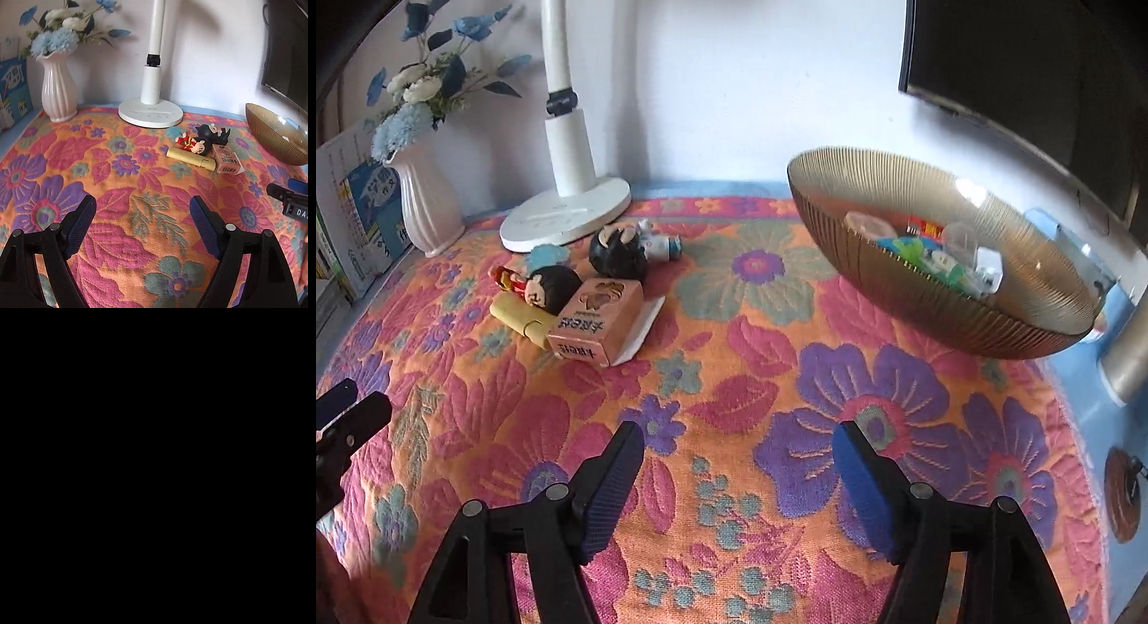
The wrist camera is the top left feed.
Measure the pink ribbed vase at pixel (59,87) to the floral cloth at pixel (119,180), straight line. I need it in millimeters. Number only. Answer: 244
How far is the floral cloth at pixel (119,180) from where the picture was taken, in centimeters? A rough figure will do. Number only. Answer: 18
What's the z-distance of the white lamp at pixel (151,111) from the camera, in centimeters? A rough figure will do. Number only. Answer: 33
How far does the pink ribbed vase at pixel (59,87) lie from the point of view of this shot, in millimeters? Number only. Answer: 241
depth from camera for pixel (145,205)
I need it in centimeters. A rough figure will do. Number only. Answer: 16
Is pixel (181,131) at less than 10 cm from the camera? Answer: nope
